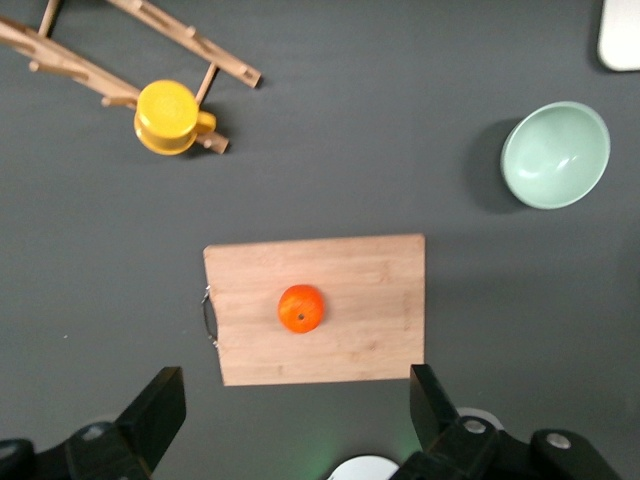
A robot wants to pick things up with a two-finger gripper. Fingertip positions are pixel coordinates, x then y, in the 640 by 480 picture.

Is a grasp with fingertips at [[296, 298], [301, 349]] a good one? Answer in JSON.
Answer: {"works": false, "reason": "finger_hits_object"}

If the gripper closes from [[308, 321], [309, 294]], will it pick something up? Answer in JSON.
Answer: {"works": false, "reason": "too_narrow"}

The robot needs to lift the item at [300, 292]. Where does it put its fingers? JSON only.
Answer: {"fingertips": [[272, 303], [329, 312]]}

